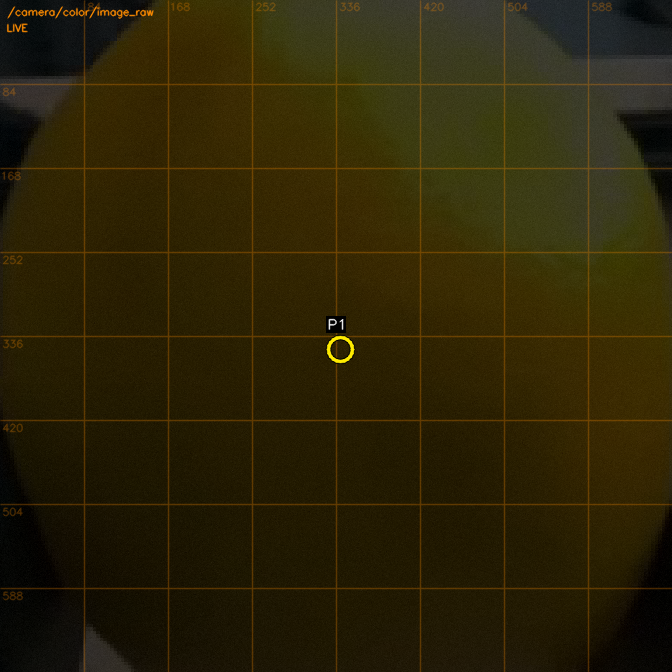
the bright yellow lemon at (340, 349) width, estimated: 5.6 cm.
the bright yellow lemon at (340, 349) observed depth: 6.6 cm.
